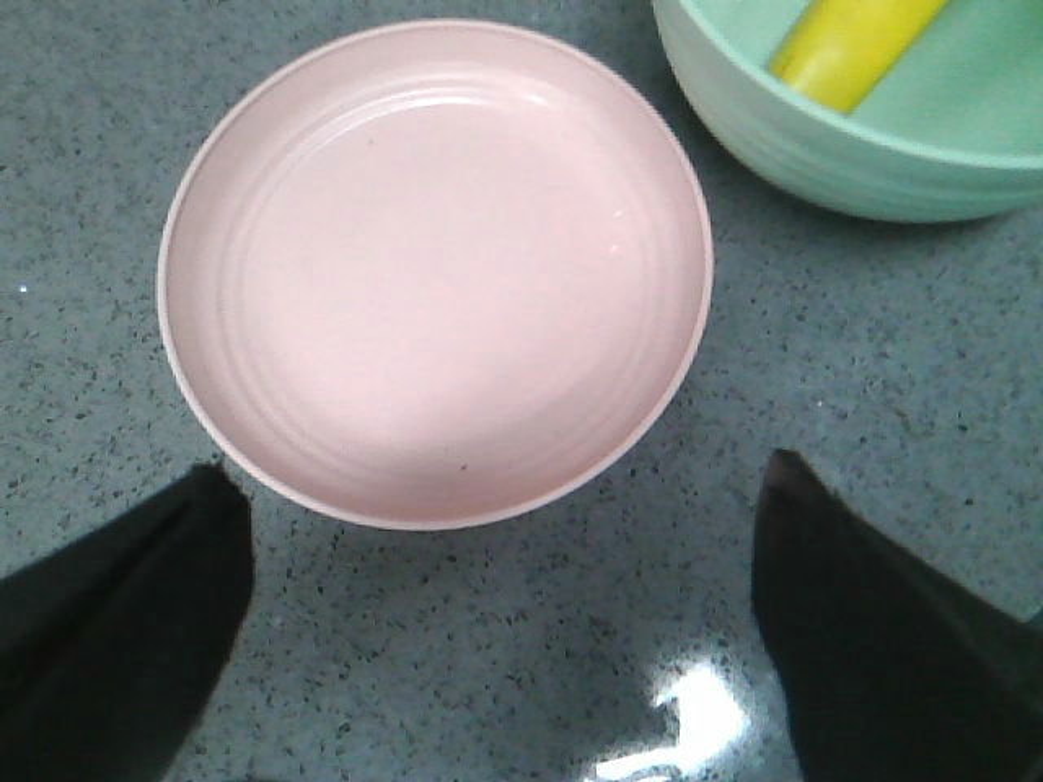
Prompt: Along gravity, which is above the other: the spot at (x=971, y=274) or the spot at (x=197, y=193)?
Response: the spot at (x=197, y=193)

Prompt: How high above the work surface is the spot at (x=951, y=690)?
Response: roughly 204 mm

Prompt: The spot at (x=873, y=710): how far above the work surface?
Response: roughly 192 mm

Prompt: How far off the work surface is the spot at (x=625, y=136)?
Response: roughly 19 mm

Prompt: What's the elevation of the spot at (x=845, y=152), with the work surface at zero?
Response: roughly 88 mm

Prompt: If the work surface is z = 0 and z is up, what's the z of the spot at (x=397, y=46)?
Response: roughly 24 mm

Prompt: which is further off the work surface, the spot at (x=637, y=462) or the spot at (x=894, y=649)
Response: the spot at (x=894, y=649)

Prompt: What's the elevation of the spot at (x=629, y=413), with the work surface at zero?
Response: roughly 19 mm

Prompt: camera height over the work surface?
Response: roughly 282 mm

